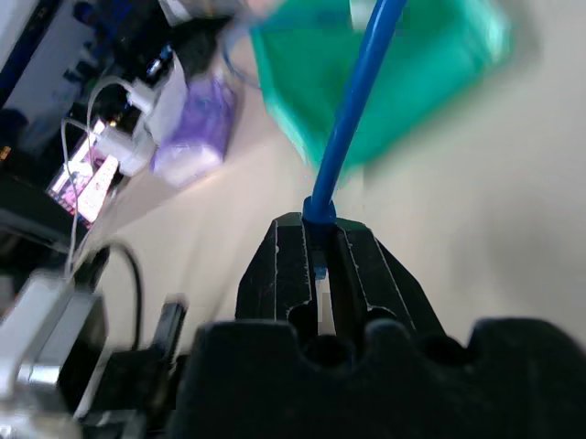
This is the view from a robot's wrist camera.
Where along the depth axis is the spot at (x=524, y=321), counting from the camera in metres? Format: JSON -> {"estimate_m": 0.062}
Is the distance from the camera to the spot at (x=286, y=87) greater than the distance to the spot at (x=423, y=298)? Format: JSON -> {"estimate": true}
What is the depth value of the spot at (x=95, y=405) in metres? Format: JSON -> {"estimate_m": 0.156}
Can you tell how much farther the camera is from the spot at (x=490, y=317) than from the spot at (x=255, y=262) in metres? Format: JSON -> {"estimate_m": 0.067}
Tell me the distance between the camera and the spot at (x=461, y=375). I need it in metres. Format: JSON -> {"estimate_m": 0.053}
